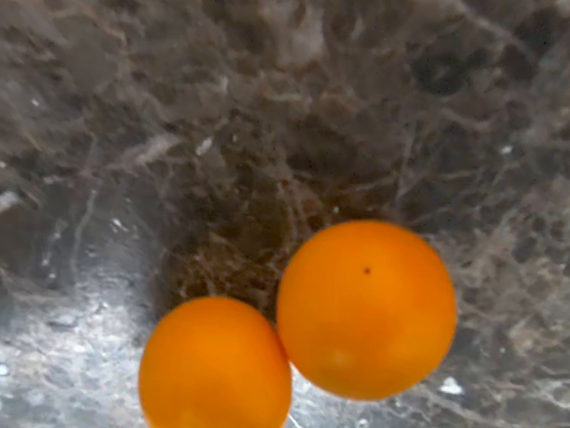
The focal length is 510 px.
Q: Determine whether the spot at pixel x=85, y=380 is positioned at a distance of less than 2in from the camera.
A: Nope.
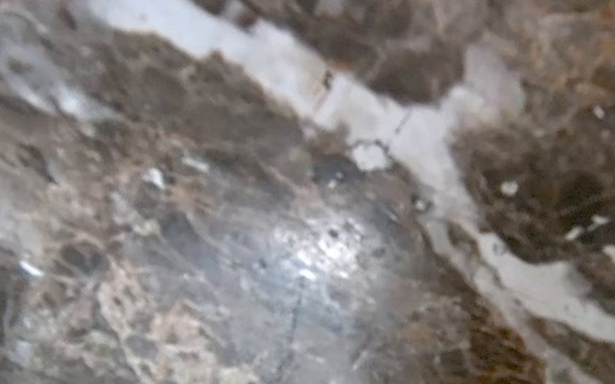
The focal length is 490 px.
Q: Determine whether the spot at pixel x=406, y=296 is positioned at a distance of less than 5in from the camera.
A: Yep.
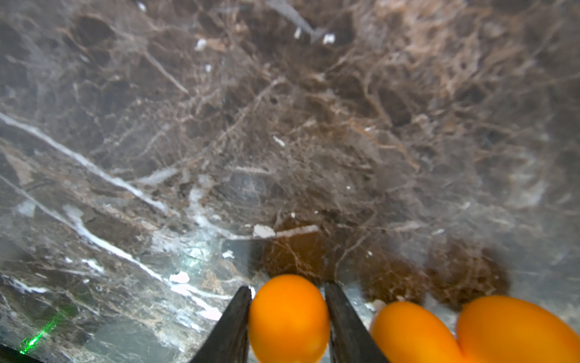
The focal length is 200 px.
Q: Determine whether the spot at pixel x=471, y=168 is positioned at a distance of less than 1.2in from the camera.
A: Nope.
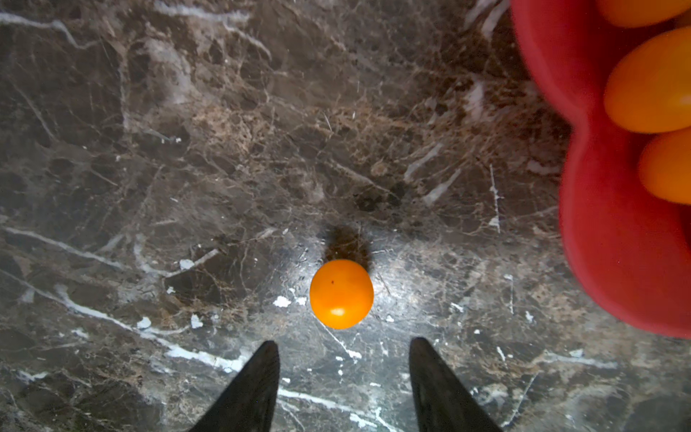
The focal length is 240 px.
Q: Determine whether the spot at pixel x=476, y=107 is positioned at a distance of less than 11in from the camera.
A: Yep.
